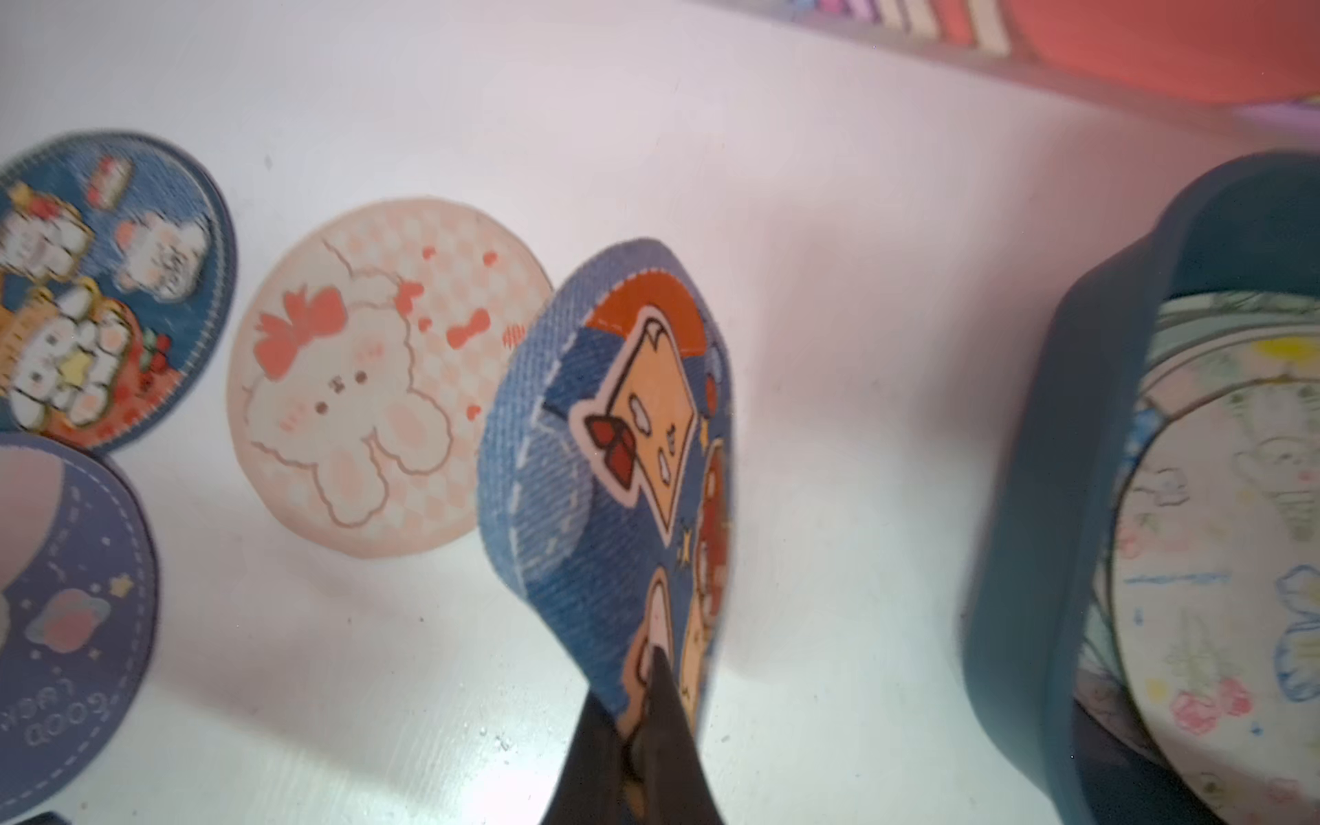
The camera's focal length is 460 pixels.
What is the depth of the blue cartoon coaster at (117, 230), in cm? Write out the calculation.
Actual size ~ 17.4 cm
Edges: (117, 133), (117, 445)
Size in the image = 445 - 133 = 312 px
Distance from the camera = focal length * actual size / size in the image = 460 * 17.4 / 312 = 25.7 cm
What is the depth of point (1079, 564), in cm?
14.9
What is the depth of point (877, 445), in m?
0.23
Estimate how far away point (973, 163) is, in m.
0.25
